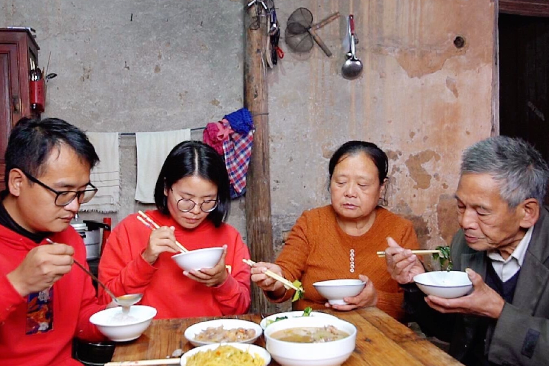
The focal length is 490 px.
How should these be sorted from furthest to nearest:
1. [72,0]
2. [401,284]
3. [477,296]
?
[72,0] → [401,284] → [477,296]

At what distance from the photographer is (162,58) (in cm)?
422

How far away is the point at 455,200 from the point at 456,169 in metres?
0.31

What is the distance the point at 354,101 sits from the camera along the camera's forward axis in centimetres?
449

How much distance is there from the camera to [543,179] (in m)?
1.86

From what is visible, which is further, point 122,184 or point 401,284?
point 122,184

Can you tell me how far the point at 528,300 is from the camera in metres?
1.78

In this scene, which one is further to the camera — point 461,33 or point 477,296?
point 461,33

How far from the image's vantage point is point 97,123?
13.6ft

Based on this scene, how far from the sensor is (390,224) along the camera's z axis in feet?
8.70

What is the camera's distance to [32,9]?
4.00 metres

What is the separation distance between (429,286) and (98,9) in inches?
143

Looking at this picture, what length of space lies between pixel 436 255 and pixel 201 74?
2785 mm

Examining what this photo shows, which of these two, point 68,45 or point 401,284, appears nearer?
point 401,284

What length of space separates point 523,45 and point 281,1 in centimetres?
376

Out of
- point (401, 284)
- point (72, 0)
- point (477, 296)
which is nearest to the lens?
point (477, 296)

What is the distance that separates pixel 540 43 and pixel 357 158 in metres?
4.65

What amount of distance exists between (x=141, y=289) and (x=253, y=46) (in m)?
2.59

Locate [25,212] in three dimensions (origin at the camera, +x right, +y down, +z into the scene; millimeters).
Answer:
(-849, 101, 1667)

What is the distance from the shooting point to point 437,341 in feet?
13.4

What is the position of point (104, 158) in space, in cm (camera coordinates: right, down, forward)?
(-142, -21, 410)

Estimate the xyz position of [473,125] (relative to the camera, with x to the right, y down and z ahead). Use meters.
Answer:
(1.96, -0.56, 4.82)

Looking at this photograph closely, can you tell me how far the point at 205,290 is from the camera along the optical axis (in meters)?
2.35
